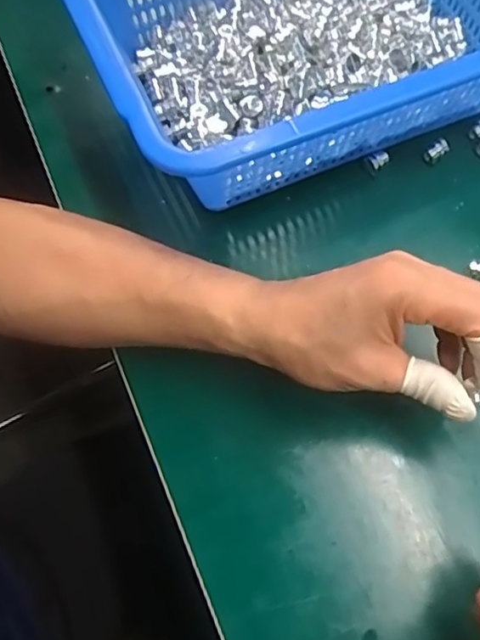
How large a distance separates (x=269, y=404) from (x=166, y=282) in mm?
97

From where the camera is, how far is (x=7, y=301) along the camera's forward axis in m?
0.35

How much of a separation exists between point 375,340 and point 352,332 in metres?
0.01

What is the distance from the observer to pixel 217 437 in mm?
356

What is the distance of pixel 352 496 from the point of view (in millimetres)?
337

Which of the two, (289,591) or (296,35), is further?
(296,35)

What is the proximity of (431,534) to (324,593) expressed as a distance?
0.222 feet

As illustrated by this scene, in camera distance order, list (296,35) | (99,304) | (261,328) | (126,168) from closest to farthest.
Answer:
(261,328) < (99,304) < (296,35) < (126,168)

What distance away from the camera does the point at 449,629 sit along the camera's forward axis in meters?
0.30

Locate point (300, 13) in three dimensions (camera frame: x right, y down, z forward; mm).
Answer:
(44, -220, 429)

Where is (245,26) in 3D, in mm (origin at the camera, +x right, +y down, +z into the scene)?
(5, -213, 438)

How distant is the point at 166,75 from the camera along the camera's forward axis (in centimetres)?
44.3

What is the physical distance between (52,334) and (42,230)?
0.06 m

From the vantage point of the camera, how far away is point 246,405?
1.183 feet

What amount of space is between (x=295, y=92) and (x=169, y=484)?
266mm

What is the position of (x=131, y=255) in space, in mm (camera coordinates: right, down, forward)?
(-61, -37, 347)

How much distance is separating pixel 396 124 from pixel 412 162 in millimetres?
44

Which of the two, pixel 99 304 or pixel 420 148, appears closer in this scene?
pixel 99 304

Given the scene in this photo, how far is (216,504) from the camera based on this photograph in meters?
0.34

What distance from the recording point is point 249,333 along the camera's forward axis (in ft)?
1.02

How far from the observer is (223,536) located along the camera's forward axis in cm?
33.4

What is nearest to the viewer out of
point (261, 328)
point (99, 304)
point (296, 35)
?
point (261, 328)

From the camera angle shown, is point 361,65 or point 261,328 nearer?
point 261,328
